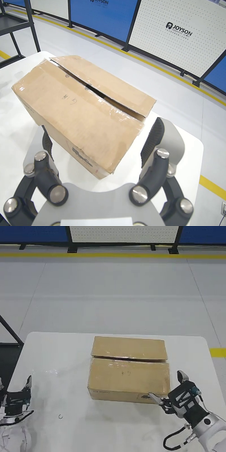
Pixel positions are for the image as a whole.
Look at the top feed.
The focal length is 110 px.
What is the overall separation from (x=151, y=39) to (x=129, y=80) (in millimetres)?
931

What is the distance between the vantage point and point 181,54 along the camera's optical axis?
1863mm

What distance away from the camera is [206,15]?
1.418 metres

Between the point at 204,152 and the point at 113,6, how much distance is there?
2.587 metres

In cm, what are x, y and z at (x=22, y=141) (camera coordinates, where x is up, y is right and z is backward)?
(-9.4, -29.5, -33.4)

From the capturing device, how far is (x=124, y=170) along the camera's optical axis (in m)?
0.352

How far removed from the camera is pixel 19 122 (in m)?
0.367

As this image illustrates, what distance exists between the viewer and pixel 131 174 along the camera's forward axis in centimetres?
34.9

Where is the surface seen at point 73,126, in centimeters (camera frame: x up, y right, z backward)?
(-2.9, -8.0, -21.9)

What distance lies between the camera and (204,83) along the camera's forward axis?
79.26 inches

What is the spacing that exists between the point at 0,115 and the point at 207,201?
1.727 m

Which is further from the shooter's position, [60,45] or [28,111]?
[60,45]

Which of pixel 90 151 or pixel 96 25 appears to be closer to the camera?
pixel 90 151

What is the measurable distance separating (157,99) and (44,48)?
79.56 inches

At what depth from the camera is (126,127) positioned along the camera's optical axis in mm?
226

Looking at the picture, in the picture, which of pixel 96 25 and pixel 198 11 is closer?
pixel 198 11

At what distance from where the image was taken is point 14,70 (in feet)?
1.674
